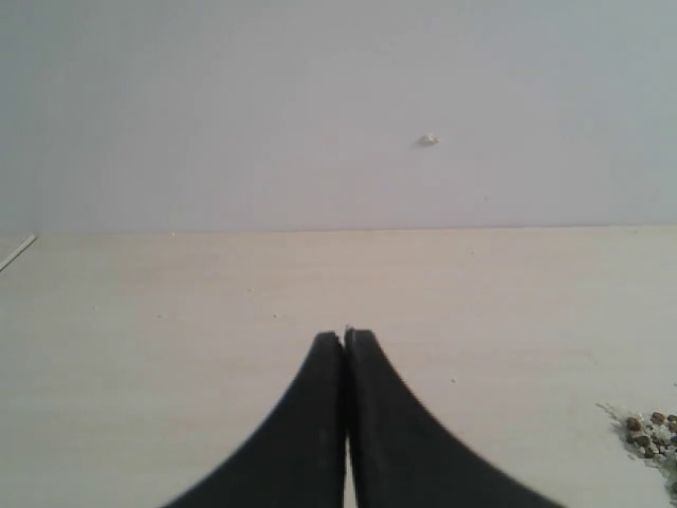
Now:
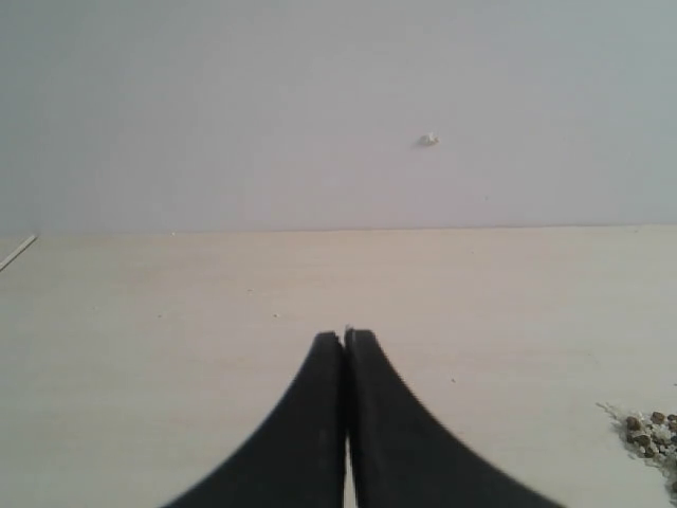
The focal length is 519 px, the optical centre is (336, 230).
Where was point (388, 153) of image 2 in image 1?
[388, 154]
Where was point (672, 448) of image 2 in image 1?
[672, 448]
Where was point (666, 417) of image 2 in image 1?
[666, 418]
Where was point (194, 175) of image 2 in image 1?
[193, 175]
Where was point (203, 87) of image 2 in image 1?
[203, 87]
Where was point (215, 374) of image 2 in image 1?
[214, 374]
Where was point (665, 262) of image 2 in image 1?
[665, 263]
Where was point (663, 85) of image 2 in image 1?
[663, 85]
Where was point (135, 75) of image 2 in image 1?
[135, 75]
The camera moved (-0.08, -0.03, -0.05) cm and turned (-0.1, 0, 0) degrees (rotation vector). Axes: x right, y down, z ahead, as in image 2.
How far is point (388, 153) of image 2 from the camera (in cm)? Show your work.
In image 1: (388, 154)
Lens distortion: small
Without the rotation = (388, 154) rotated by (0.1, 0, 0) degrees = (388, 153)
Disparity in x = 388 − 388 = 0 px, too small to triangulate
Depth by eye ≈ 66.0 cm
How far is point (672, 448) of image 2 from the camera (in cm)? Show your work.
In image 1: (672, 448)
Lens distortion: small
Without the rotation = (672, 448) rotated by (0.1, 0, 0) degrees = (672, 447)
Disparity in y = 447 − 448 = -1 px, too small to triangulate
Depth by eye ≈ 36.8 cm
